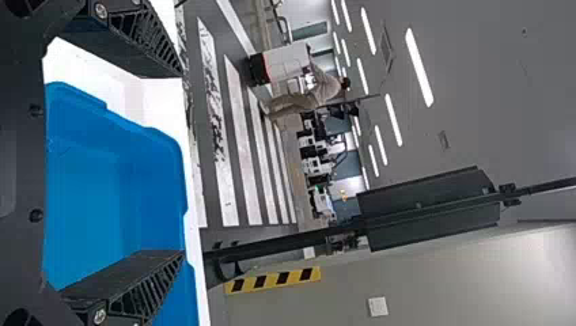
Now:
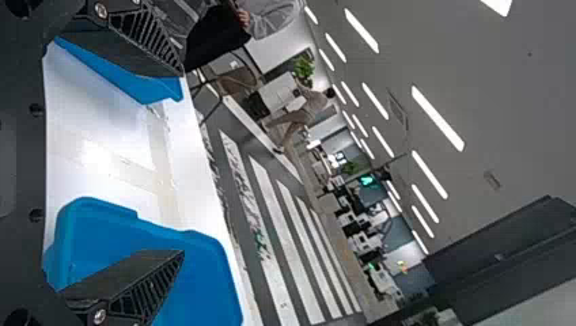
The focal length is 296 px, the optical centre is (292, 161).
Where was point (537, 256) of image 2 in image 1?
[445, 211]
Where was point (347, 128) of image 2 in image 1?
[332, 51]
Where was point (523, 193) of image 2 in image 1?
[463, 159]
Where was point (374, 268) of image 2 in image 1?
[318, 190]
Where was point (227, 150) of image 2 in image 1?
[202, 42]
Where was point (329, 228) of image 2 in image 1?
[287, 146]
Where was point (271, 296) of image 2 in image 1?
[218, 194]
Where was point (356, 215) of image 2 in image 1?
[316, 140]
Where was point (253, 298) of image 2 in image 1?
[201, 192]
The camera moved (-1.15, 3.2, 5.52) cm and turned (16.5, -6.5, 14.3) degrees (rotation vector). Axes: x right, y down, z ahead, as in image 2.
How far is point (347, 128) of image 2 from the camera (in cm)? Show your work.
Same point in image 1: (332, 51)
Lens distortion: small
With the camera's turn undone = (332, 51) rotated by (-16.5, 6.5, -14.3) degrees = (346, 129)
Disparity in x = 346 - 347 = -1 px, too small to triangulate
Estimated depth: about 850.3 cm
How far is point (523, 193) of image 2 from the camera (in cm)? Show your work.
Same point in image 1: (463, 159)
Lens distortion: small
With the camera's turn undone = (463, 159) rotated by (-16.5, 6.5, -14.3) degrees = (520, 197)
Disparity in y = 197 - 193 = 4 px, too small to triangulate
Estimated depth: about 334.1 cm
